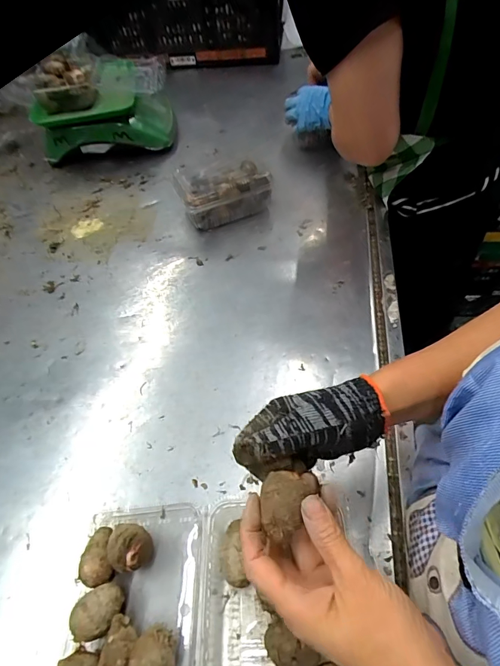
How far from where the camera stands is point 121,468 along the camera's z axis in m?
0.446

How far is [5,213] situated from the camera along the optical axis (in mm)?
777

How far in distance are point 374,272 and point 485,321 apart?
0.910ft

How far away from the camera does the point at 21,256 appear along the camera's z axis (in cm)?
68.5

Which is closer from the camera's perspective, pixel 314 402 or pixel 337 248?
pixel 314 402

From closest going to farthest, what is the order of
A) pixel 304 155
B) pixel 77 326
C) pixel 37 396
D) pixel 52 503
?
pixel 52 503 → pixel 37 396 → pixel 77 326 → pixel 304 155

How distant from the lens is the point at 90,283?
634mm

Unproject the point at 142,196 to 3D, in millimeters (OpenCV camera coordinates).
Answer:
(-218, -276, 778)

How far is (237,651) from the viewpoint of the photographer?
0.337 metres

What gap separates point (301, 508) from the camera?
0.823 feet

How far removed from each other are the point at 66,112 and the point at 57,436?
0.691 m

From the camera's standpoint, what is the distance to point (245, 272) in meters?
0.622

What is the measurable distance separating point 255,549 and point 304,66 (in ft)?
4.373

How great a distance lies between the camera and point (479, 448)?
21.3 cm

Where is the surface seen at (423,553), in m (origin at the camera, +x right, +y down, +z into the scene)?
(0.136, 0.173, 0.301)

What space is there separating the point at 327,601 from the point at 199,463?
9.62 inches

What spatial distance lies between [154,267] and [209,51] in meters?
0.868

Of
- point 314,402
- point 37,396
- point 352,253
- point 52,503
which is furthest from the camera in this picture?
point 352,253

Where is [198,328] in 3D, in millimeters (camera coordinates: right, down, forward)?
(-75, -7, 561)

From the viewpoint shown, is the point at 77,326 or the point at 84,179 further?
the point at 84,179

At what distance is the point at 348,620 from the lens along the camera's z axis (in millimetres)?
207

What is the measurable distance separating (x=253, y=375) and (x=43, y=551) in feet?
0.977

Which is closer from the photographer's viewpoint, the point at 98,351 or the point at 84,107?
the point at 98,351
